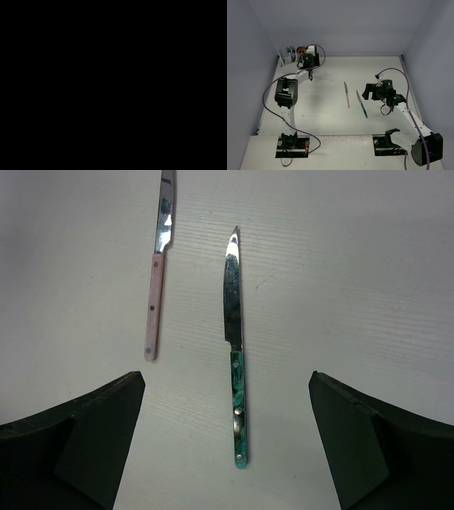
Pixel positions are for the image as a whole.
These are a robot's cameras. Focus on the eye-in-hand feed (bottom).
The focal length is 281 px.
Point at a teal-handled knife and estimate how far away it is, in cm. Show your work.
Pixel: (235, 375)
Edge pixels: (230, 237), (238, 468)
Span in the image = sqrt((238 - 230)**2 + (468 - 237)**2) = 231 px
Physical span ~ 22.5 cm
Depth = focal length * physical span / span in the image = 281 * 22.5 / 231 = 27.4 cm
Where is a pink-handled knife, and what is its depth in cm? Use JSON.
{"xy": [156, 291], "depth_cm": 29.5}
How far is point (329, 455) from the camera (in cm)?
12.1
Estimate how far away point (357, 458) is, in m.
0.09
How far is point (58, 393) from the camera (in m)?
0.35
